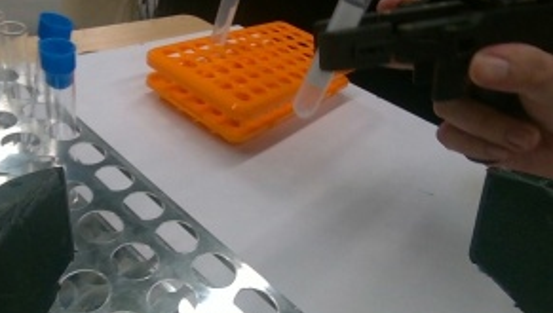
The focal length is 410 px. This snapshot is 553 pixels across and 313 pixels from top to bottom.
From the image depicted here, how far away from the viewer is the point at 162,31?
60.9 centimetres

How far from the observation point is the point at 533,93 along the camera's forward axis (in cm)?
23.1

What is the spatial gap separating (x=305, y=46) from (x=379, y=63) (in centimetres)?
28.8

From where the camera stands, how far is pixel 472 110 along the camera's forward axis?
25.3cm

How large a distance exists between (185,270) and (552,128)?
220mm

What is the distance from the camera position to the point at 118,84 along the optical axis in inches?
16.19

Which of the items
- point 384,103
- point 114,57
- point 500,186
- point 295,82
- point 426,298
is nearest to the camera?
point 500,186

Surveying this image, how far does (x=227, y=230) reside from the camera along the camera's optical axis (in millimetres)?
294

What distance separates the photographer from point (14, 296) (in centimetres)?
6.3

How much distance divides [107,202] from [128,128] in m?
0.189

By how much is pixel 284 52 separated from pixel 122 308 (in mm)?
388

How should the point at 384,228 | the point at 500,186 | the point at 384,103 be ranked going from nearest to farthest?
the point at 500,186 → the point at 384,228 → the point at 384,103

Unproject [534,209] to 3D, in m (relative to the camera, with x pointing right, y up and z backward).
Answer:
(0.048, -0.010, -0.083)

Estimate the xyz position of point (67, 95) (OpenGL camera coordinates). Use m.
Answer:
(-0.104, 0.030, -0.196)

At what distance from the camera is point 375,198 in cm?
38.1

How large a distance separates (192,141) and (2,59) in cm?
17.0

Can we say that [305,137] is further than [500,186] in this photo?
Yes

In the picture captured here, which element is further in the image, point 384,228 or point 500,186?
point 384,228

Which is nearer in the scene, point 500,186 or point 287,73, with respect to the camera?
point 500,186

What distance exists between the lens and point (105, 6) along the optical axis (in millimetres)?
1779

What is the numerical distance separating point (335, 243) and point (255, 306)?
94mm

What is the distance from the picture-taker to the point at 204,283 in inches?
6.45

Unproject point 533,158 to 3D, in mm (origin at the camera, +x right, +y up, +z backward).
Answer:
(153, -2, -267)
